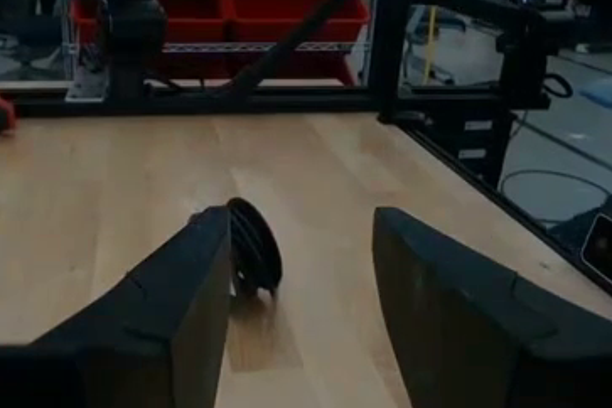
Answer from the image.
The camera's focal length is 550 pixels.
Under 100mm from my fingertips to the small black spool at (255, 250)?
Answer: no
